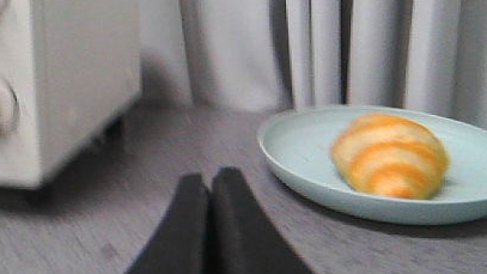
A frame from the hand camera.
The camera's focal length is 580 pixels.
At what distance from the camera does the bread seen at (390, 156) appear?
a: 21.6 cm b: 41.2 cm c: 11.3 cm
b
The bread seen at (390, 156) is to the right of the end effector, true?
a: No b: Yes
b
